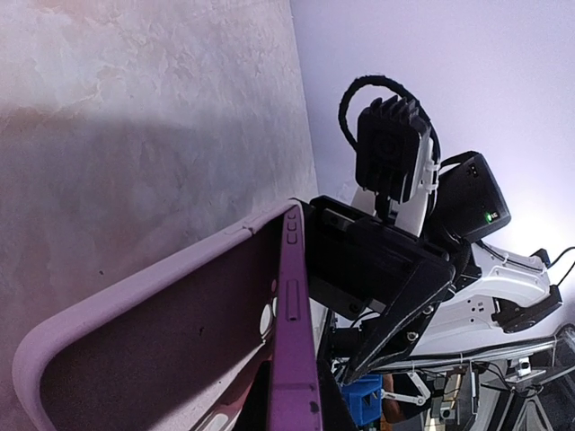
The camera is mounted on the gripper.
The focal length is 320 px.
I want to know how far the spot at pixel (328, 329) is from the camera. Use a full sentence.
Answer: By my estimate, the spot at pixel (328, 329) is 60.1 cm from the camera.
What's the z-distance of the spot at pixel (435, 57) from the camera? Use a full sentence.
Answer: The estimated depth of the spot at pixel (435, 57) from the camera is 61.3 cm.
Which is at a greater distance from the camera, the spot at pixel (126, 220) or the spot at pixel (508, 163)? Use a full sentence.
Answer: Comparing the spot at pixel (126, 220) with the spot at pixel (508, 163), the object at greater depth is the spot at pixel (508, 163).
Estimate depth: the spot at pixel (229, 62). Use a full sentence.
Answer: The spot at pixel (229, 62) is at a depth of 25.9 cm.
